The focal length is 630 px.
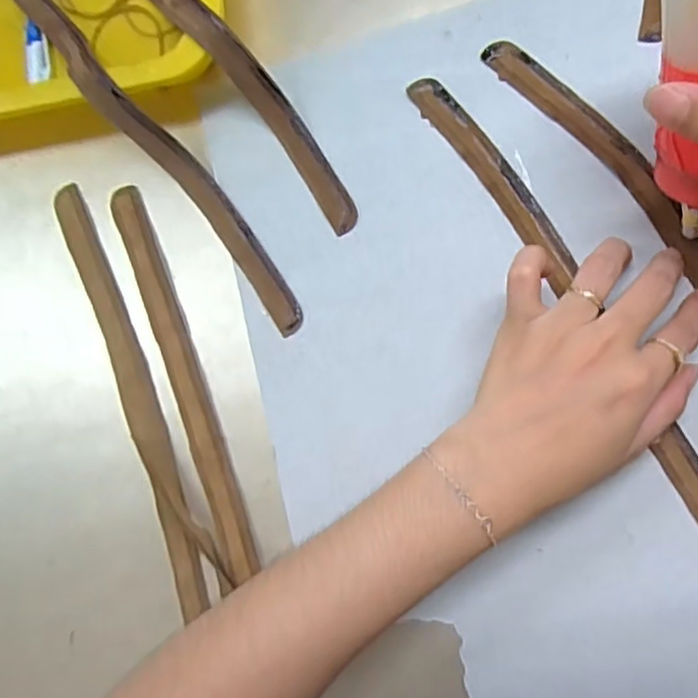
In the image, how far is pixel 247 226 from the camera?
1.250 ft

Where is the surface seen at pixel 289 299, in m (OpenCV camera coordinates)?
(-0.032, -0.029, 0.371)

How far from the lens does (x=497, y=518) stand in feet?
0.868

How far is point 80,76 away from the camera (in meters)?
0.373

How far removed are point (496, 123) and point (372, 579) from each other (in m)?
0.245

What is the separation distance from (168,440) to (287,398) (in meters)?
0.076

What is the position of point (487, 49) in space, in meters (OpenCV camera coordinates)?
(0.077, -0.165, 0.343)

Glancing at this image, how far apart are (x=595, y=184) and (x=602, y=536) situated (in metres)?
0.188

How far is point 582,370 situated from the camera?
261mm

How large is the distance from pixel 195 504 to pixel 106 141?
0.763ft

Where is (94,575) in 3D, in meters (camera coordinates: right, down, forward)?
(-0.149, 0.136, 0.398)

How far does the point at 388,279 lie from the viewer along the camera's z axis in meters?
0.356

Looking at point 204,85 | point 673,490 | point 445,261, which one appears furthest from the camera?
point 204,85

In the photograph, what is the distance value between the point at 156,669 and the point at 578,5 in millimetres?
391

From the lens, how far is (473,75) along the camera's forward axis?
34.5cm

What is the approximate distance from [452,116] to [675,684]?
32.4 cm

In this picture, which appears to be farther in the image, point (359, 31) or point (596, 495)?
point (359, 31)

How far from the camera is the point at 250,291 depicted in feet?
1.246

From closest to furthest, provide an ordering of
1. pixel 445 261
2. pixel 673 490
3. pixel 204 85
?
pixel 673 490 → pixel 445 261 → pixel 204 85

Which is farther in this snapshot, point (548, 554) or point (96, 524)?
point (96, 524)

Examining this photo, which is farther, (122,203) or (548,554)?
(122,203)

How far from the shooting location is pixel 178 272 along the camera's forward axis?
39.4cm

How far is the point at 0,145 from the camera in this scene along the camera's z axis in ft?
1.483
